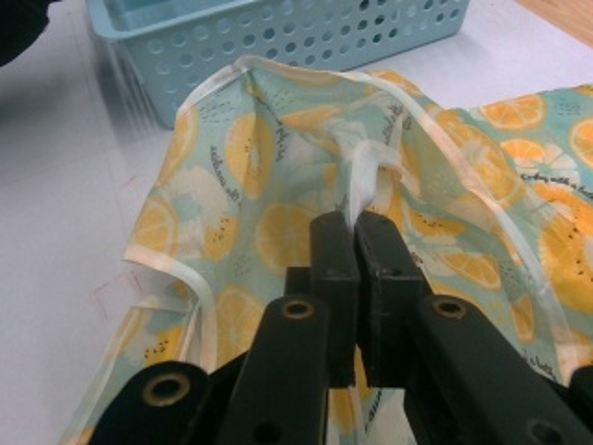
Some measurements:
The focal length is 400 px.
Compute the depth of the surface at (456, 95) in camera coordinates.
Answer: 30.3 centimeters.
Which has more distance from the camera: the surface at (50, 86) or the surface at (551, 119)?
Answer: The surface at (50, 86).
For the log: distance between the surface at (569, 171) and the surface at (382, 264)?
Answer: 23.2 centimeters.
What's the distance from my viewpoint to the surface at (569, 171)?
Answer: 24.8 centimeters.
